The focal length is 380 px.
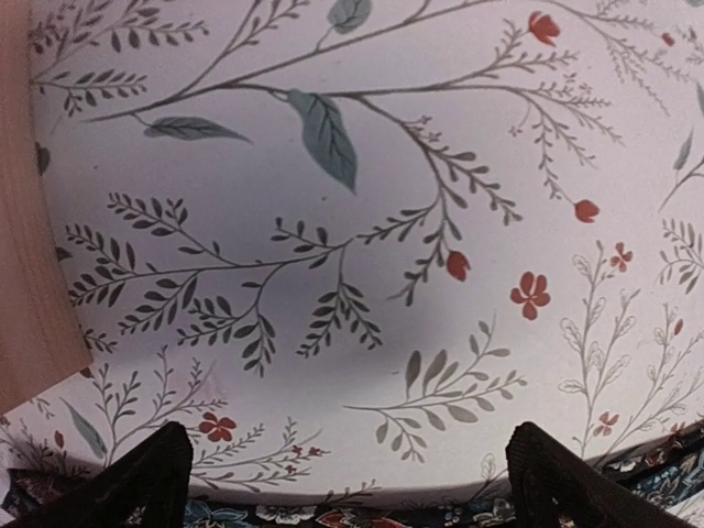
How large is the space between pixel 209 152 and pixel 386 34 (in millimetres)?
75

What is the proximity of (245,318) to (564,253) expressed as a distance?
118 mm

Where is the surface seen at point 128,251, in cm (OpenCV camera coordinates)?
(-8.1, -0.3, 12.2)

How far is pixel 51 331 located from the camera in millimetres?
108

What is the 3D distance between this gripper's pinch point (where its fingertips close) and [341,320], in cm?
4.4

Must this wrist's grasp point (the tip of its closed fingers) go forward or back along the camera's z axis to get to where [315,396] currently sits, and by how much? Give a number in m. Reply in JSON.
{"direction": "forward", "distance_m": 0.034}

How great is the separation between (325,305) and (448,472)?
3.39 inches

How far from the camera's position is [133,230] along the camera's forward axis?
0.400ft

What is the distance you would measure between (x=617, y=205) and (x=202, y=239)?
6.22 inches

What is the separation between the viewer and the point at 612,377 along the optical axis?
0.13 m

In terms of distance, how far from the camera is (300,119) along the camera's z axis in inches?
4.69

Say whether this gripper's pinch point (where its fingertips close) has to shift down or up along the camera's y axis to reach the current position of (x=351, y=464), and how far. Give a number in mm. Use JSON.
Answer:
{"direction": "down", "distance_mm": 28}

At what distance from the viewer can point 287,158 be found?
120 millimetres

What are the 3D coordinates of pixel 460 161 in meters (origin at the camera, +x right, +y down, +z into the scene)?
(0.038, -0.033, 0.121)

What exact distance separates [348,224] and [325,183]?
0.02 m

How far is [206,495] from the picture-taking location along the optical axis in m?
0.13

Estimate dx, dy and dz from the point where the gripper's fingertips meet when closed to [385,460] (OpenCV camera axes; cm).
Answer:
(1.4, 2.6, 3.7)

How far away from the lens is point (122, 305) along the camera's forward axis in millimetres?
124

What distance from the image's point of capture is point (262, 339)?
0.412ft

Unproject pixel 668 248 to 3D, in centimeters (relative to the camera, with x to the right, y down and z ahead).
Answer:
(14.1, -0.5, 12.4)

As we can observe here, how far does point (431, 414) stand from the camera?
12.9 cm
